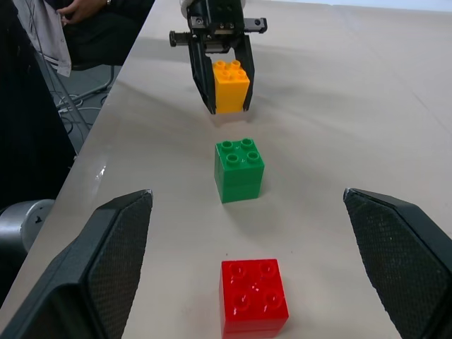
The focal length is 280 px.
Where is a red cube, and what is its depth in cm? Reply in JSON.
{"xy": [253, 297], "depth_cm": 14.2}
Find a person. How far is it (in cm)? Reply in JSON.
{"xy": [78, 10], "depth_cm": 96.9}
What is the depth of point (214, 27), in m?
0.264
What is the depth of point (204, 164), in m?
0.251
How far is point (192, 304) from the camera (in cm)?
16.4
